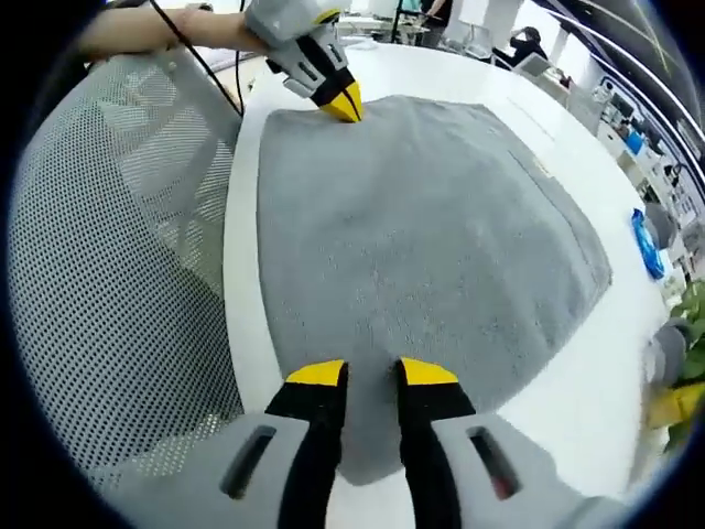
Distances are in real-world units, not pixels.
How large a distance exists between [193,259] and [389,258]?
144 mm

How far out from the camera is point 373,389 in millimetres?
119

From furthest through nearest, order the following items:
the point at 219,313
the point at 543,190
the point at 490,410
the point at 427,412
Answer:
the point at 543,190
the point at 219,313
the point at 490,410
the point at 427,412

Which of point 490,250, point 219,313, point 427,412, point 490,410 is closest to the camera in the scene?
point 427,412

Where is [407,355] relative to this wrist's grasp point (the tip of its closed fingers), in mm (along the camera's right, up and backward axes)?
(14, -4, -2)

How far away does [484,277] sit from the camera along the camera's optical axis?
0.156 metres

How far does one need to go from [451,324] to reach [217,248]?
180 millimetres

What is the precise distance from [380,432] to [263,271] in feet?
0.421

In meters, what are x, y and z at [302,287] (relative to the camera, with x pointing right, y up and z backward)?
(-0.041, -0.020, -0.146)

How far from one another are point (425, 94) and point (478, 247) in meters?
0.300

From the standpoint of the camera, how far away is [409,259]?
0.521 ft

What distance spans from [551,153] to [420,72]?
0.321 meters

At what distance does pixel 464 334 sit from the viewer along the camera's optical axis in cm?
13.6

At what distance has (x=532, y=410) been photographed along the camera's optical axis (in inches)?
4.26

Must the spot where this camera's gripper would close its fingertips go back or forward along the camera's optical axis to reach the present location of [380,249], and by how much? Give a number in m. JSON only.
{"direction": "forward", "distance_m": 0.033}

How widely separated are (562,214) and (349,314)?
10.73 inches

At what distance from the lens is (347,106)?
0.709 ft

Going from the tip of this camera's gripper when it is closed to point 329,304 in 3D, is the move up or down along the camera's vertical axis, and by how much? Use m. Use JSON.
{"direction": "up", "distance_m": 0.025}

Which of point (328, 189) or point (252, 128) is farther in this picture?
point (252, 128)

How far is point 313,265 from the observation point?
0.153 meters

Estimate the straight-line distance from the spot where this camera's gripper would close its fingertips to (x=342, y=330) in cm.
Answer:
2.9

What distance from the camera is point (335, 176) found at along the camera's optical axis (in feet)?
0.629

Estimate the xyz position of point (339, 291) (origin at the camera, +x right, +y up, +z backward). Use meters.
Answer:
(-0.016, -0.022, -0.146)

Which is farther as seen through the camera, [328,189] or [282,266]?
[328,189]

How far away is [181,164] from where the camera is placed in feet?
0.491

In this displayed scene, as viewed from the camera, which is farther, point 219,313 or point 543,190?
point 543,190

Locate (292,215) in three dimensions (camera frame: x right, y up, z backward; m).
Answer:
(-0.056, 0.031, -0.171)
